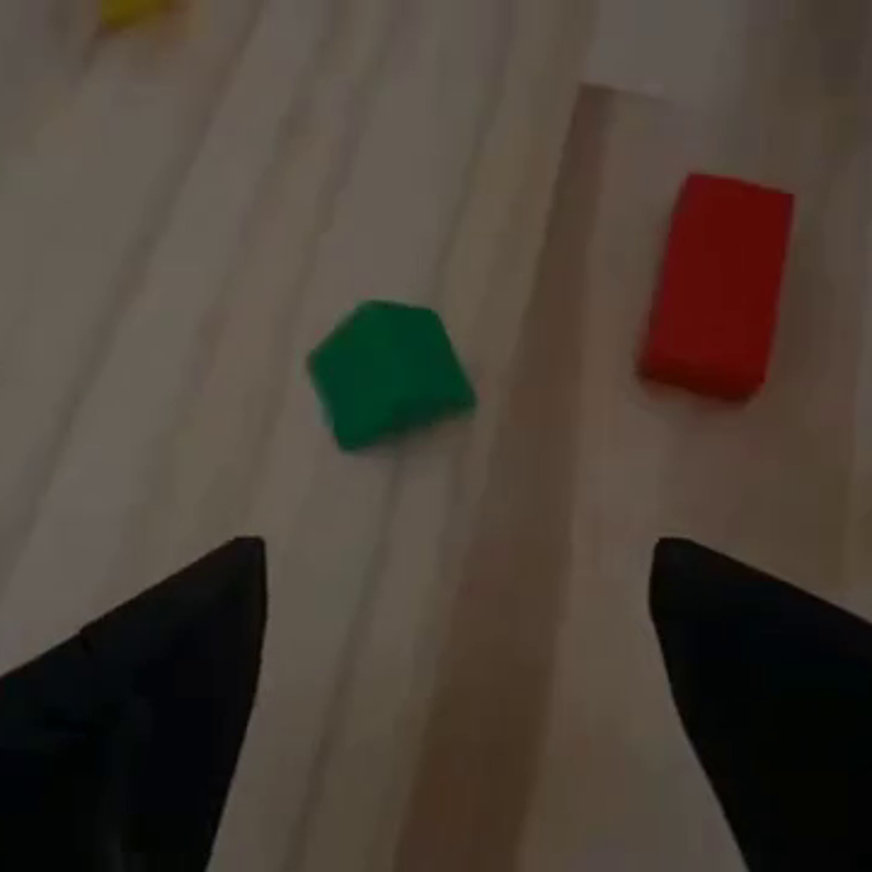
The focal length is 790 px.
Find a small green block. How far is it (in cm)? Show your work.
Position in the image: (391, 371)
Edge pixels: (318, 396), (451, 343)
Span in pixels = sqrt((451 - 318)**2 + (396 - 343)**2) = 143 px
Real span ~ 3.9 cm
Depth = focal length * real span / span in pixels = 790 * 3.9 / 143 = 21.5 cm
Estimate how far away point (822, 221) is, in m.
0.224
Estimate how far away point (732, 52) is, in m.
0.246
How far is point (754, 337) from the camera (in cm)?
20.0
